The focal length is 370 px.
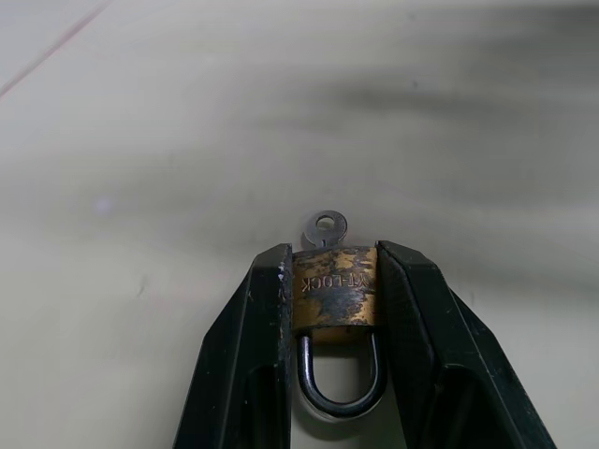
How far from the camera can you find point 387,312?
0.271 feet

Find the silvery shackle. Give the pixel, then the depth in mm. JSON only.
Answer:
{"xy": [338, 380], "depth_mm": 83}

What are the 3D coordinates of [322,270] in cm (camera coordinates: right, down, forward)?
(0.5, 1.1, 8.9)

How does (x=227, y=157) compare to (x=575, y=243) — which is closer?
(x=575, y=243)

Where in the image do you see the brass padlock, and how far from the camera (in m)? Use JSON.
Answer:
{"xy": [334, 300], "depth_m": 0.084}

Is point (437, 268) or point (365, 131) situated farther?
point (365, 131)

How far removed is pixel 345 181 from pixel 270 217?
2.7cm

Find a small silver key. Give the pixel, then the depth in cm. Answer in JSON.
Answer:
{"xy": [325, 228], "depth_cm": 10.9}

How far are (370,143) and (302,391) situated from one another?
0.278ft

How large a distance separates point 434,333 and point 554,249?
0.194 ft

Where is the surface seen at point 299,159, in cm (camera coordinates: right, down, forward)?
(0.0, -2.3, 12.7)

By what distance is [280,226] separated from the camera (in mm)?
111

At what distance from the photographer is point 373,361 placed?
0.262ft

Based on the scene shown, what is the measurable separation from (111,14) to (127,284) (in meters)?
0.198

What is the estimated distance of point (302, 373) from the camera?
0.261ft

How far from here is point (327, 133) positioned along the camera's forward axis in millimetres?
133

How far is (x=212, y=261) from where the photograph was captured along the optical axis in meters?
0.106

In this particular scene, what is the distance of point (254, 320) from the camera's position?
2.57 inches

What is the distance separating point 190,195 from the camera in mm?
121

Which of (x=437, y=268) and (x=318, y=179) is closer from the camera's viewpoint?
(x=437, y=268)
